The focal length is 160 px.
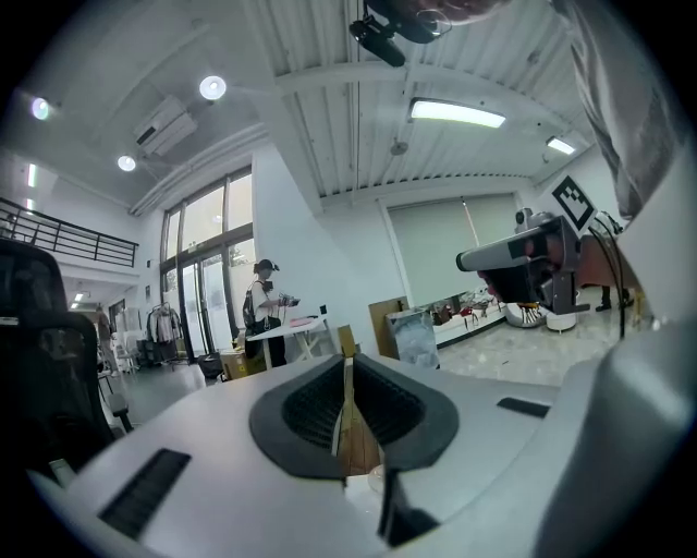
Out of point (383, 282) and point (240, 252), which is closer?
point (383, 282)

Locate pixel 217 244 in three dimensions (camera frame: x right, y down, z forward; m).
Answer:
(-2.716, -0.678, 2.839)

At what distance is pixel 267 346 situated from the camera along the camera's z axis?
3.969 ft

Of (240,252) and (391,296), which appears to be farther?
(240,252)

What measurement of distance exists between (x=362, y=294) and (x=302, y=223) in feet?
5.03

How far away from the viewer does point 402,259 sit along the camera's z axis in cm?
253.6

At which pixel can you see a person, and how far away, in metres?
(267, 311), 1.719 metres

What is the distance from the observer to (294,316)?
2.46m

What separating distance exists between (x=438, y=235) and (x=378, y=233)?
112.3 centimetres

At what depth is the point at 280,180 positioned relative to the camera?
8.946ft

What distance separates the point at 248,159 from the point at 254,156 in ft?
0.86

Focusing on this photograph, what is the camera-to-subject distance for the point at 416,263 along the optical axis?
2616mm

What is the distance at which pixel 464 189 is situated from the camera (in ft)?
8.57

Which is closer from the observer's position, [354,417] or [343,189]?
[354,417]

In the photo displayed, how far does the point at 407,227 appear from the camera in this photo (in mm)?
2704

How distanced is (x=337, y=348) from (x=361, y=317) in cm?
57.8

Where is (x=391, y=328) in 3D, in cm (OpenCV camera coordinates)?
(55.2, 65.8, 201.4)

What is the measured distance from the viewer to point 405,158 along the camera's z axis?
6.600ft
